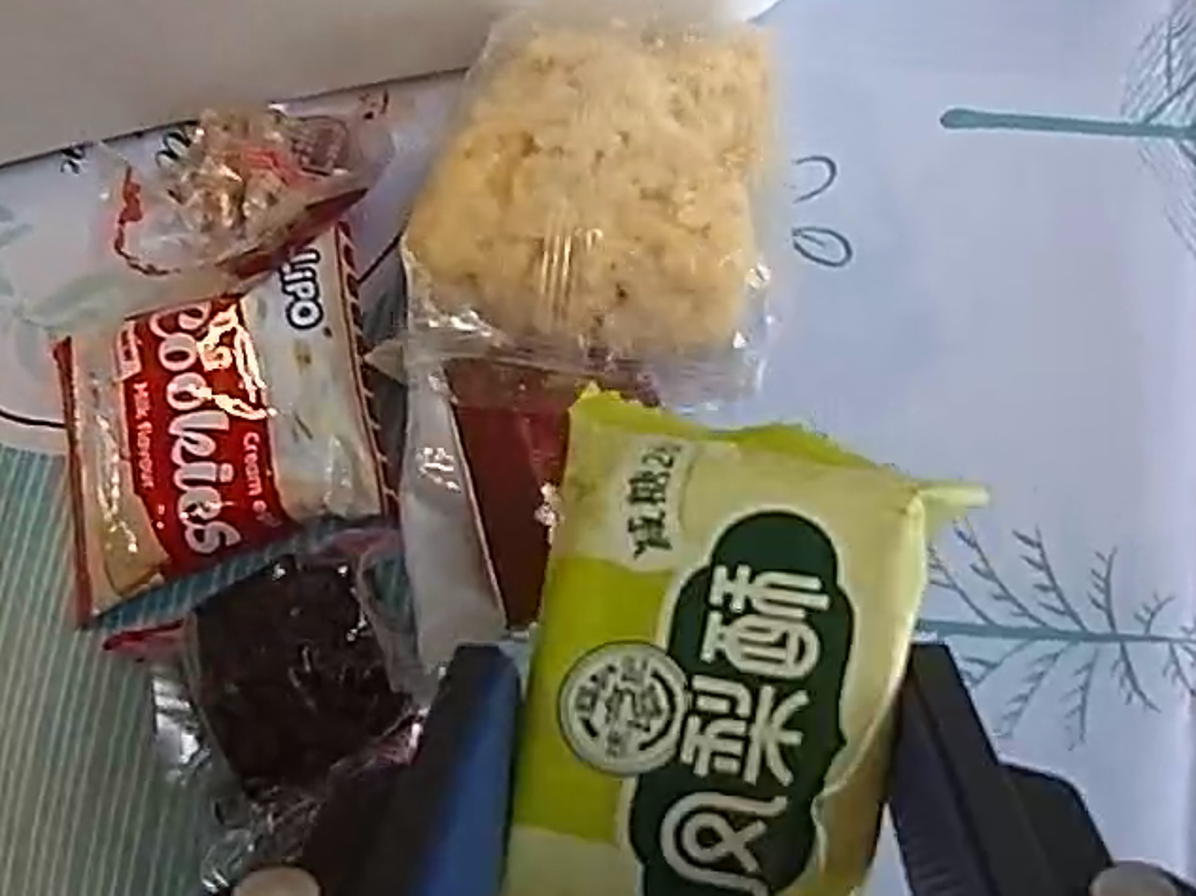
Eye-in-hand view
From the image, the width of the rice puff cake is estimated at six centimetres.
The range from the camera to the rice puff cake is twenty centimetres.
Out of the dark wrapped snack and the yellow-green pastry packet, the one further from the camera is the dark wrapped snack.
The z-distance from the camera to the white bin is twenty-three centimetres.
